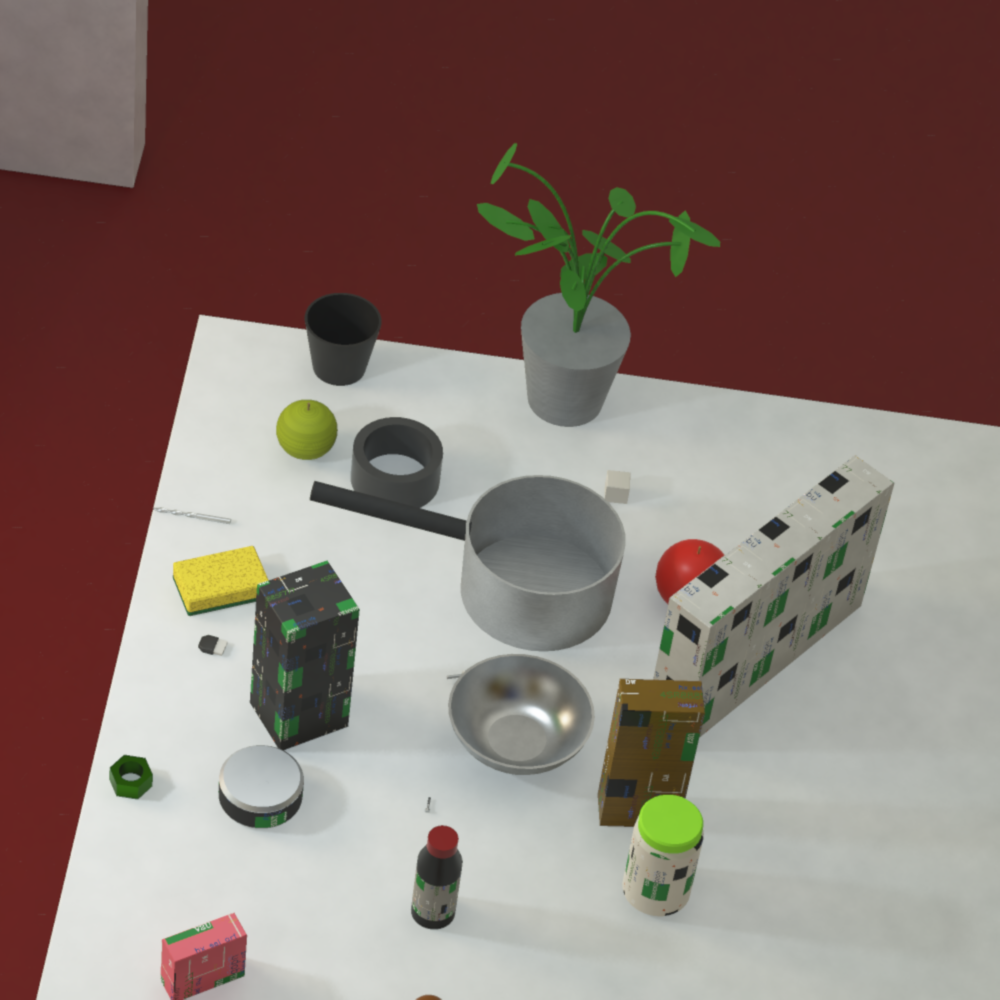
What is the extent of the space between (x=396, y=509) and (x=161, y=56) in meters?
1.913

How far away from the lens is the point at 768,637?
3360 millimetres

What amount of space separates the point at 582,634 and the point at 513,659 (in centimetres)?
10.5

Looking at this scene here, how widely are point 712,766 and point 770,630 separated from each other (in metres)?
0.153

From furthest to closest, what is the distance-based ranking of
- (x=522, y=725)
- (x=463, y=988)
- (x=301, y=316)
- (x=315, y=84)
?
(x=315, y=84)
(x=301, y=316)
(x=522, y=725)
(x=463, y=988)

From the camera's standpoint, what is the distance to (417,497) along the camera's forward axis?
3544 millimetres

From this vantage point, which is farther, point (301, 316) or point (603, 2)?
point (603, 2)

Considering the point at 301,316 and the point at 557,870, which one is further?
the point at 301,316

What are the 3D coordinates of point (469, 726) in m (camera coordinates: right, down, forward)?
(-0.031, 0.234, 3.343)

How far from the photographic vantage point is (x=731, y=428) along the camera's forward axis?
3690 mm

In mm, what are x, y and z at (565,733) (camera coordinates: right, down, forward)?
(68, 241, 3350)

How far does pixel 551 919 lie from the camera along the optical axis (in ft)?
10.512

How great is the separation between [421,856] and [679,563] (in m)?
0.500

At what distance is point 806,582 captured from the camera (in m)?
3.352

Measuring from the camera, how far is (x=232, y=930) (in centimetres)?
307.4

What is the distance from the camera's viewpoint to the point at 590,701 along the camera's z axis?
10.938 ft

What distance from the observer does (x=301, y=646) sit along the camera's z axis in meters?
3.201
